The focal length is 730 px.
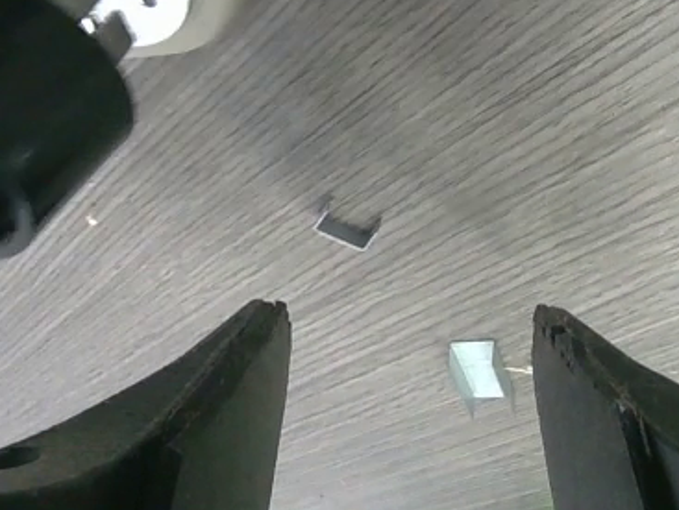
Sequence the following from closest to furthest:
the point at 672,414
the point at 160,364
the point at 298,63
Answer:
the point at 672,414, the point at 298,63, the point at 160,364

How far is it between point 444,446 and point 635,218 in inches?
5.01

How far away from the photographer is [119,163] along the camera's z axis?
0.537ft

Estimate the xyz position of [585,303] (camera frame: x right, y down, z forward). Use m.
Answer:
(0.059, 0.012, 0.171)

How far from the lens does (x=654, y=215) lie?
143 mm

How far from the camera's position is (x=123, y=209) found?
6.95 inches

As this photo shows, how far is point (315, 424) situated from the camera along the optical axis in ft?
0.819

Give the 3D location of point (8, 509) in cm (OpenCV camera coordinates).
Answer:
(-2.1, 1.7, 5.0)

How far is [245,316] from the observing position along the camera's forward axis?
136 mm

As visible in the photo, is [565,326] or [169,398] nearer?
[169,398]

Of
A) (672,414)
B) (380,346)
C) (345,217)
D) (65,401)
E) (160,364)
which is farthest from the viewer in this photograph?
(65,401)

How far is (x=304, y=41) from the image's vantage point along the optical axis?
0.128 meters

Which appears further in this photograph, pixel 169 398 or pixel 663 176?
pixel 663 176

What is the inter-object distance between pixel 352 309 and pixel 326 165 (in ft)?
0.171

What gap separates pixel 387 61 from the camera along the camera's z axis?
12.8 centimetres

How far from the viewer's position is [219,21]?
0.120 metres

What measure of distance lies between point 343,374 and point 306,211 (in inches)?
2.83

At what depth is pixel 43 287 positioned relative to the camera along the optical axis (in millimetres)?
212

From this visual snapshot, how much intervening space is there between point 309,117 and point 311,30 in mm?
20

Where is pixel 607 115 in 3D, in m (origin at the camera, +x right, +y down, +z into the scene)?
(0.048, -0.025, 0.126)

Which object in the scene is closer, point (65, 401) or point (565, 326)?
point (565, 326)

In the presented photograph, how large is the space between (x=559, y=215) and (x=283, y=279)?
0.072 meters

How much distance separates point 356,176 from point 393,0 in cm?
4.3
